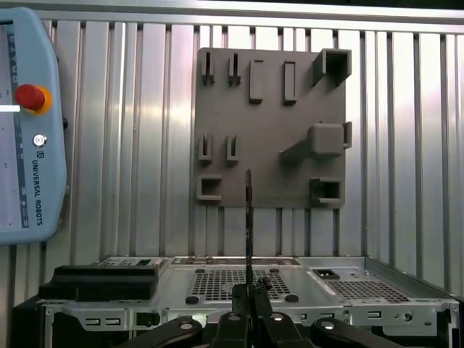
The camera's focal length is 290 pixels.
The width of the grey moulded tray is 20.1 centimeters.
The depth at the grey moulded tray is 39.2 centimeters.
